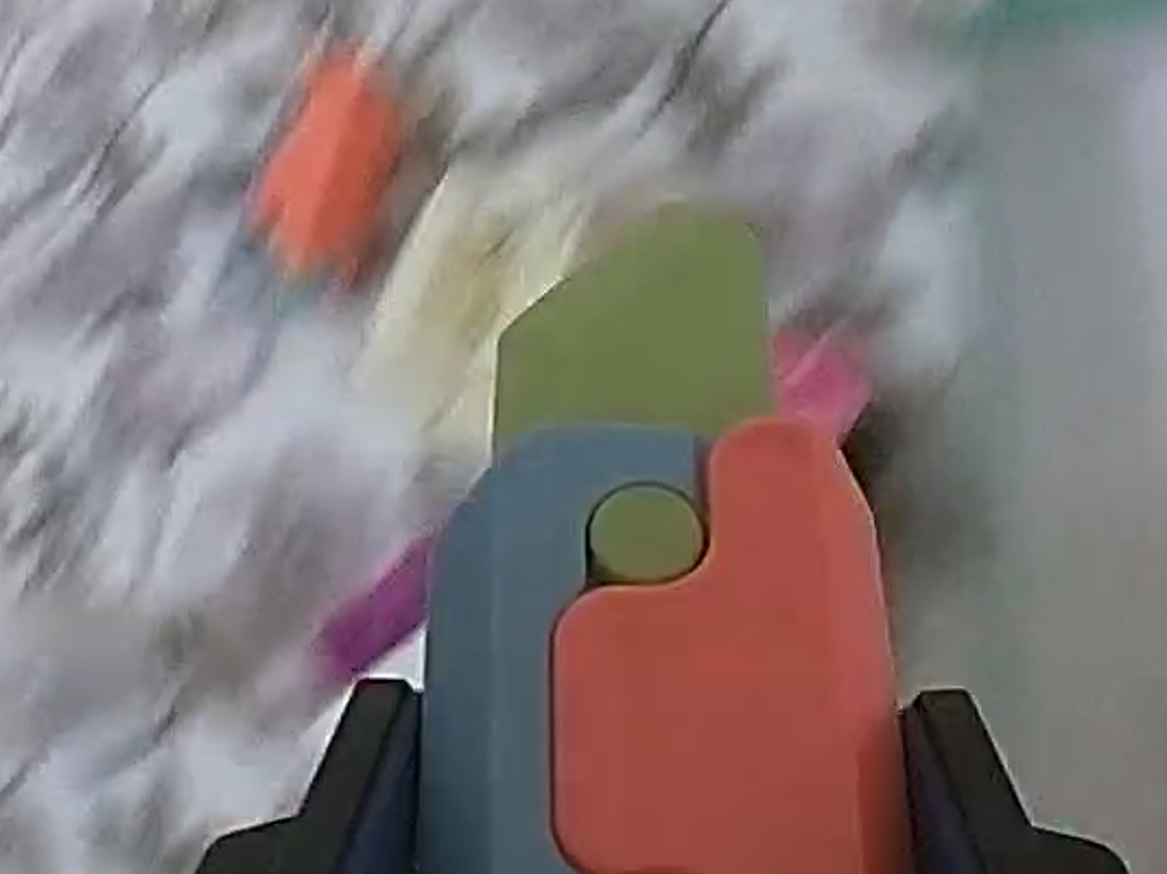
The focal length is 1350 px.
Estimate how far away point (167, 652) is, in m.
0.31
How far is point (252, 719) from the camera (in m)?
0.29
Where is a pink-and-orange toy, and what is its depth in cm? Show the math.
Position in the image: (665, 733)
Edge pixels: (425, 728), (890, 680)
Span in pixels = sqrt((890 - 425)**2 + (728 - 680)**2) = 467 px
Actual span ~ 3.8 cm
Depth = focal length * actual span / span in pixels = 1350 * 3.8 / 467 = 11.0 cm
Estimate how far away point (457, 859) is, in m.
0.10
